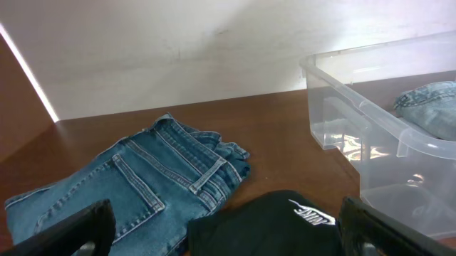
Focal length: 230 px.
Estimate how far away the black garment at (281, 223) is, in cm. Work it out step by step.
Real span: about 15.1 cm
Edge pixels: (189, 223), (333, 223)
Span in pixels = 333 - 189 = 144 px
Depth = focal length * real span / span in pixels = 230 * 15.1 / 144 = 24.1 cm
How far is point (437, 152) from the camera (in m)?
0.168
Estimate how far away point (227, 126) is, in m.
0.504
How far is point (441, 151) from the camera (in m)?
0.167
